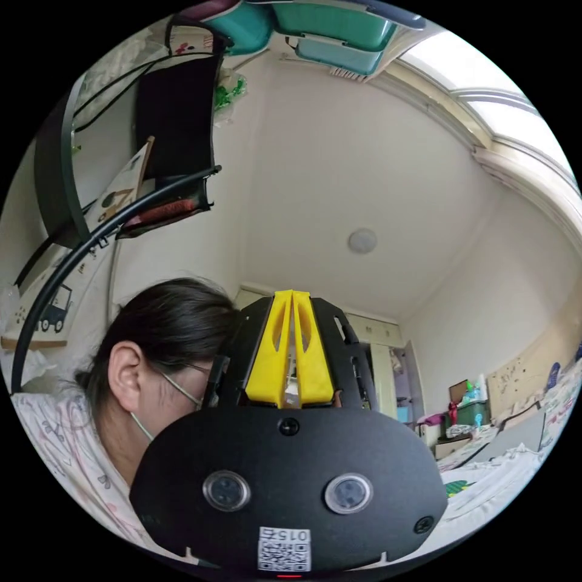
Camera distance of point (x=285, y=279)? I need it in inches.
About 161.8 inches from the camera.
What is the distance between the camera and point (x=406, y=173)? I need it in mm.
It's roughly 1864 millimeters from the lens.
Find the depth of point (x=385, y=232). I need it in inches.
Its depth is about 106.9 inches.
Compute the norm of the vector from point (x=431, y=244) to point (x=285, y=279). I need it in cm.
approx 331.3 centimeters
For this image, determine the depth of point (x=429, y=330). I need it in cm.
Depth: 324.2 centimeters.
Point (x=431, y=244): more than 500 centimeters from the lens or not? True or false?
False
